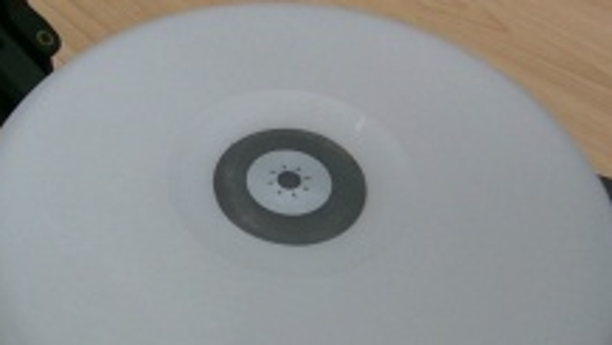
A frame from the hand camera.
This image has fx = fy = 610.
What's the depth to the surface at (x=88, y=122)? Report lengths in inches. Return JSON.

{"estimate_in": 2.8}

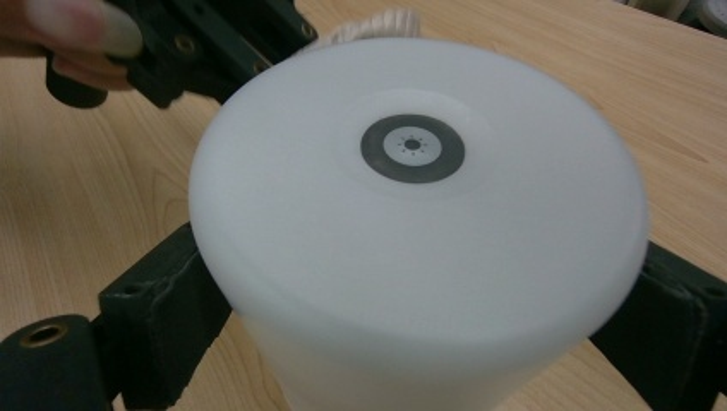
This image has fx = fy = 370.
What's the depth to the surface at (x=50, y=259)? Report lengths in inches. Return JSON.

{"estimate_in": 7.5}

